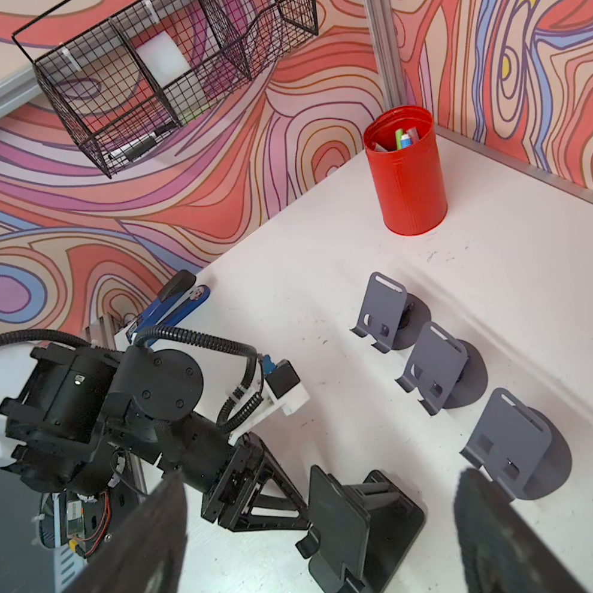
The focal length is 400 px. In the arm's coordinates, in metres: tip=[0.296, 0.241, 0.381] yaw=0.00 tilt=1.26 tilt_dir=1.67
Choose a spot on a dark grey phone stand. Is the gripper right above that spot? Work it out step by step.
Dark grey phone stand: pixel (366, 522)
Where the gripper would land: below the picture
Offset right in the picture ≈ -0.041 m
Offset up in the picture ≈ 0.058 m
Picture right, in the arm's axes = (cos(yaw), sin(yaw)) = (cos(0.00), sin(0.00)) = (1.000, 0.000)
Picture up, in the arm's axes = (-sin(yaw), cos(yaw)) = (0.000, 1.000)
Move = offset right · picture right + offset up · picture up = -0.041 · (1.000, 0.000) + 0.058 · (0.000, 1.000) = (-0.041, 0.058) m
Goal = tip + move = (0.296, 0.241) + (-0.041, 0.058) = (0.255, 0.299) m
Length of the move = √((-0.041)² + 0.058²) = 0.071 m
Lined up (within 0.02 m)? 0.071 ≥ 0.02, so no
